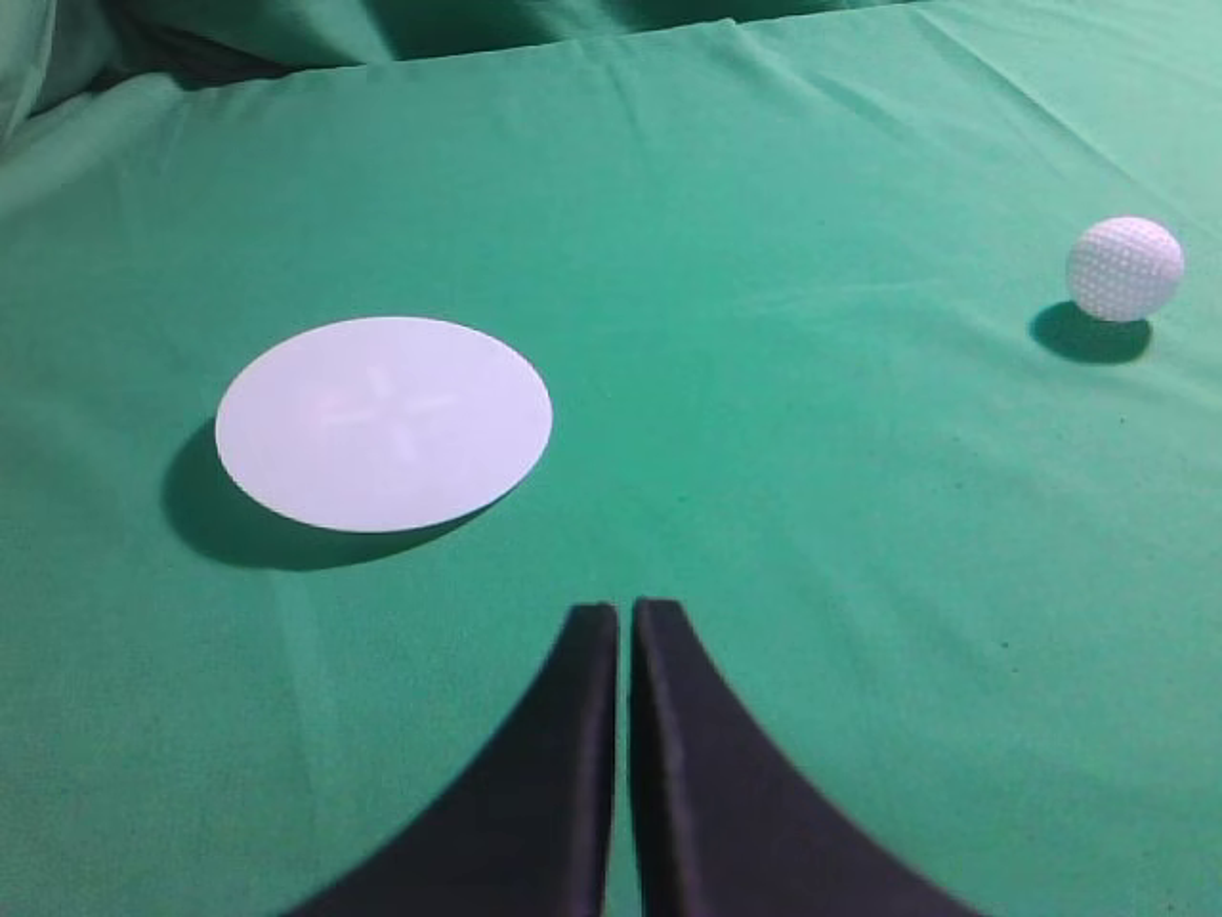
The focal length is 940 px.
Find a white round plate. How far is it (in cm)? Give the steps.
Position in the image: (371, 425)
Endpoints: (216, 425), (550, 425)
Apparent span = 550 − 216 = 334 px
Actual span ≈ 11.9 cm
Distance = focal length × actual span ÷ apparent span = 940 × 11.9 ÷ 334 = 33.5 cm
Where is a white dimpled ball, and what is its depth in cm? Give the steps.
Position in the image: (1127, 266)
Endpoints: (1100, 317), (1149, 220)
Apparent span = √((1149 − 1100)² + (317 − 220)²) = 109 px
Actual span ≈ 4.0 cm
Distance = focal length × actual span ÷ apparent span = 940 × 4.0 ÷ 109 = 34.5 cm
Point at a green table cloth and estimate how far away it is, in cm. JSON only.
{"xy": [770, 247], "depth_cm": 43.8}
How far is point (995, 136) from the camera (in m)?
0.510
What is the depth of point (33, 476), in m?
0.341
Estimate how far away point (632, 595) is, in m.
0.286
